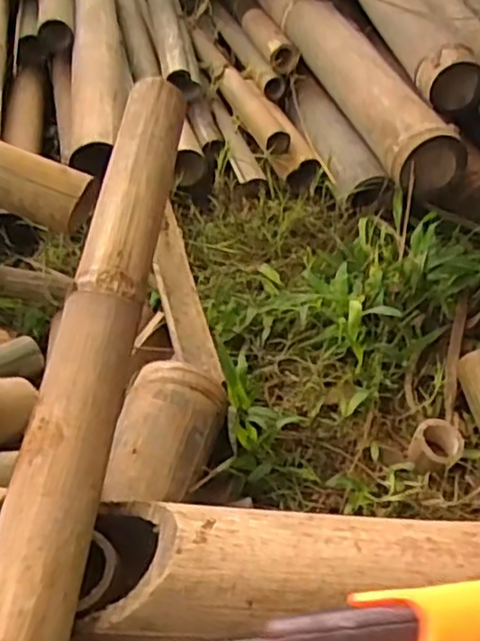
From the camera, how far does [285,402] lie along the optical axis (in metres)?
0.715

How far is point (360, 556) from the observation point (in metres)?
0.438

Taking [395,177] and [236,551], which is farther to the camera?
[395,177]

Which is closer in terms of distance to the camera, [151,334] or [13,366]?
[13,366]

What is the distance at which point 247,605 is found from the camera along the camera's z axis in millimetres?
420

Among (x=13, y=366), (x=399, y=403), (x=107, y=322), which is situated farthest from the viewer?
(x=399, y=403)

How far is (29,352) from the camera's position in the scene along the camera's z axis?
0.653 metres

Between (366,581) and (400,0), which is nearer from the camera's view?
(366,581)

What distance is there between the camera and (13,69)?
103.7 cm

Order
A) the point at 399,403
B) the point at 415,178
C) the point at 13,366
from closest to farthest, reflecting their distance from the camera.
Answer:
the point at 13,366 → the point at 399,403 → the point at 415,178

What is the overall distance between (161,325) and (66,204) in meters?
0.158

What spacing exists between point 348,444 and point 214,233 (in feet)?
1.109

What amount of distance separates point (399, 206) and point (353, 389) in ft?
0.910

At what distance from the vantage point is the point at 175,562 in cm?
42.3

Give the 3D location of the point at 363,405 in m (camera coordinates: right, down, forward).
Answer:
(0.126, 0.086, 0.690)

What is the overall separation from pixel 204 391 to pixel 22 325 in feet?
0.780

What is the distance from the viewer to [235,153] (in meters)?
0.966

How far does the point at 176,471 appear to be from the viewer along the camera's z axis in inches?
22.74

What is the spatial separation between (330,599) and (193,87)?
2.691ft

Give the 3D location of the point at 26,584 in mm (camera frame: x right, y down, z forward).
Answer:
(-118, 146, 394)

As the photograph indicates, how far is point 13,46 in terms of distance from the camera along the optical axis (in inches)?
41.88

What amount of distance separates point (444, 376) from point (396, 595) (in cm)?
44.5

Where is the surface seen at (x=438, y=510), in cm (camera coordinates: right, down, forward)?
(17.9, 17.1, 61.0)
